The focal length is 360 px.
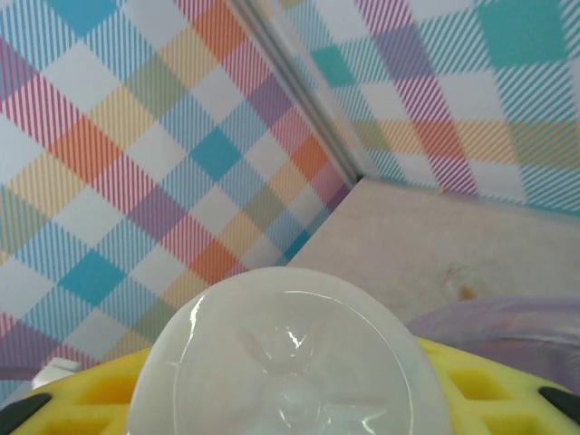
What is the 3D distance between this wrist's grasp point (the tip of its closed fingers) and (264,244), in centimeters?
78.8

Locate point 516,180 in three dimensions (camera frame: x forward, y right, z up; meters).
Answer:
(0.592, 0.386, 0.064)

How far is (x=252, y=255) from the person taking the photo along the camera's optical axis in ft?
2.845

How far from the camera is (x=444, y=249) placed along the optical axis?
24.90 inches

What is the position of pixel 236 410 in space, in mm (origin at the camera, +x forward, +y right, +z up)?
(62, -9, -34)

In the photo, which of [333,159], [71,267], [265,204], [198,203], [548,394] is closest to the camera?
[548,394]

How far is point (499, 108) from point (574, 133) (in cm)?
9.6

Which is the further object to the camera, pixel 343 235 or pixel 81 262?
pixel 343 235

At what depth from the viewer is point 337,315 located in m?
0.073

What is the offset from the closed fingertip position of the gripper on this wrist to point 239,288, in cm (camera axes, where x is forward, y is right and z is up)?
(-1.6, -1.1, 2.0)

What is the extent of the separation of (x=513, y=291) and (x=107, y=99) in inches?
28.98

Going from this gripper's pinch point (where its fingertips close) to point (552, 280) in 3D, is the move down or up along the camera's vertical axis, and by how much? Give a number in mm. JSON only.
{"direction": "down", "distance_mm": 52}

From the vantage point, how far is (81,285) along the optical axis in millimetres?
678

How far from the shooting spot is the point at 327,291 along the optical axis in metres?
0.076

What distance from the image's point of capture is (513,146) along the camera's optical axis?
21.46 inches

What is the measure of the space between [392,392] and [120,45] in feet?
2.380

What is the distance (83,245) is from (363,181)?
0.641 metres

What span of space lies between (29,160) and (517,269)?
803mm

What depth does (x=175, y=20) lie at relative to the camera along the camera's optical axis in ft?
2.163

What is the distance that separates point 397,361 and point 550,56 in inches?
19.64

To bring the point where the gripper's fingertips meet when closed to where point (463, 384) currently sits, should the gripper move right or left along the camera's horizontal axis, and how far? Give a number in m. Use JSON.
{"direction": "right", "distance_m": 0.032}

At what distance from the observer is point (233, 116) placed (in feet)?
2.497

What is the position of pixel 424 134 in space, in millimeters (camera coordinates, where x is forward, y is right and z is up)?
(666, 261, 158)

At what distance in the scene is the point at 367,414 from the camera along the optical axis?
6.1 centimetres

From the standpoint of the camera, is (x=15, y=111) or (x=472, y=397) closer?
(x=472, y=397)

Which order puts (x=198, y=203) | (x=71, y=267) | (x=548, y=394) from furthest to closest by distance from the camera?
(x=198, y=203)
(x=71, y=267)
(x=548, y=394)

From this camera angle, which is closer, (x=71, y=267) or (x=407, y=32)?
(x=407, y=32)
